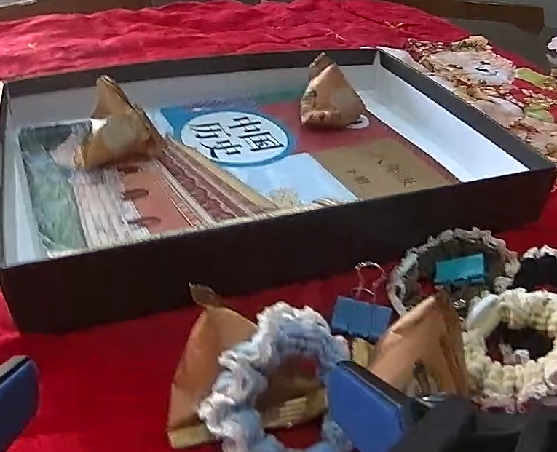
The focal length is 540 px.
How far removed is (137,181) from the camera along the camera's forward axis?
0.311m

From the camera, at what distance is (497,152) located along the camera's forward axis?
1.167 feet

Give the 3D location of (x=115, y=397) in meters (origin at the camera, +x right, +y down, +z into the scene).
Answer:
(-0.062, 0.067, 0.197)

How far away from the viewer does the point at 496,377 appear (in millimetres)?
203

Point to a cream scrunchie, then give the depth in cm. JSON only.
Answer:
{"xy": [534, 348], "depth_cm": 21.7}

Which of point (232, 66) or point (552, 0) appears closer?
point (232, 66)

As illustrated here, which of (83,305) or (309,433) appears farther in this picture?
(83,305)

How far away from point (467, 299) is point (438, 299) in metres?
0.067

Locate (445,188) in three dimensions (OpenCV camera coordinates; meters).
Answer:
(0.086, -0.019, 0.269)

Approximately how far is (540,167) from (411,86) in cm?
14.6

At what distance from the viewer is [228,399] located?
16.5 centimetres

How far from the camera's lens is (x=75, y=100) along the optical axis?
36.9cm

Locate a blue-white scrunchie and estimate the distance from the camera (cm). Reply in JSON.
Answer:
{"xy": [268, 399], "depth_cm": 18.1}

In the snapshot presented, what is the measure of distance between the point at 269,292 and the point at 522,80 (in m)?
0.464

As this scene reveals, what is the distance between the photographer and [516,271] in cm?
25.5

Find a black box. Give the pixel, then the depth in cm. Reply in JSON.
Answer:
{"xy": [268, 250], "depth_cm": 24.2}

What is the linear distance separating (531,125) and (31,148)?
16.83 inches

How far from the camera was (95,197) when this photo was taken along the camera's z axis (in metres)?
0.293

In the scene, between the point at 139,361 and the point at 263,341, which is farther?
the point at 139,361

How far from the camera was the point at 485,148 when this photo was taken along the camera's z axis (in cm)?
36.5
